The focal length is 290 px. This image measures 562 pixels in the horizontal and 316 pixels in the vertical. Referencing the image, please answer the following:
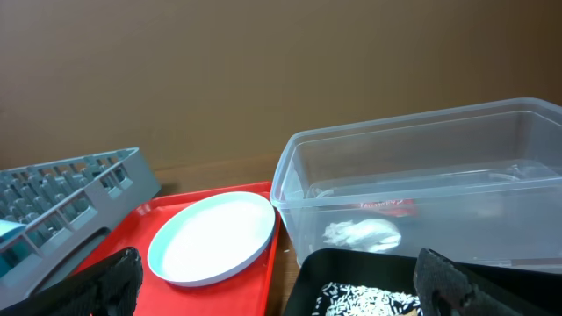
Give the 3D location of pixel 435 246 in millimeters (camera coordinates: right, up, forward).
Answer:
(151, -85, 270)

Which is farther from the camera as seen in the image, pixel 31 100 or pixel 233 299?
pixel 31 100

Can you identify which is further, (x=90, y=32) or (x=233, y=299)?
(x=90, y=32)

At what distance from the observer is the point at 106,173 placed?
0.50 m

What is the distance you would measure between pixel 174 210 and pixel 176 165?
0.23 m

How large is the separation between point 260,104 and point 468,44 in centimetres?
39.7

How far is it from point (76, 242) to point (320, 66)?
1.674ft

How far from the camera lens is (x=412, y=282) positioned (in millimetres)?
261

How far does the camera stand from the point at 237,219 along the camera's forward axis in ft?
1.45

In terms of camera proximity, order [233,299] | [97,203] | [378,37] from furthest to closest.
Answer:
[378,37]
[97,203]
[233,299]

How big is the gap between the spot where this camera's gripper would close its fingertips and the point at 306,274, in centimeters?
20.6

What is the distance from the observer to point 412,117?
389mm

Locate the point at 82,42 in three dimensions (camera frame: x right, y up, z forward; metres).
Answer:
(-0.426, 0.250, 0.614)

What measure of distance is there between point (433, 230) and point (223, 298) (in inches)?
9.06

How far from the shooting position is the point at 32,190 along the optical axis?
65.4 cm

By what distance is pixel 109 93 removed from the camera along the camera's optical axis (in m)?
0.66

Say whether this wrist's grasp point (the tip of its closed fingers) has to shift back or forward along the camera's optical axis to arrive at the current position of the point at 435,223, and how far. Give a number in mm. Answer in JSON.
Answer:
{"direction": "forward", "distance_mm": 159}

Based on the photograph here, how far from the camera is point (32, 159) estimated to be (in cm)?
80.2

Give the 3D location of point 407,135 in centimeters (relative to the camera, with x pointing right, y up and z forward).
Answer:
(18.0, 3.0, 39.7)

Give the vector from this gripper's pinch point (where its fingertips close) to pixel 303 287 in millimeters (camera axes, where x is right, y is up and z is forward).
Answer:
(24, -91, 178)

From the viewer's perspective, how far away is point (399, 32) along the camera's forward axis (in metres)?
0.50

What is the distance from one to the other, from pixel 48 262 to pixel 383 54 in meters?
0.63

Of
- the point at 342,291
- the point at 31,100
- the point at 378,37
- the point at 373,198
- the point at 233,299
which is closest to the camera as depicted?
the point at 373,198

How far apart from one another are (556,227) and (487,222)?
5.1cm

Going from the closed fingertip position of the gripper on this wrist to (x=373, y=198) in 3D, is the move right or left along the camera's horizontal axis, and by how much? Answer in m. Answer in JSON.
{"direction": "right", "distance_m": 0.085}

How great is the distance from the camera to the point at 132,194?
0.54 m

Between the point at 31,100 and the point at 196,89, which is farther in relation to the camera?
the point at 31,100
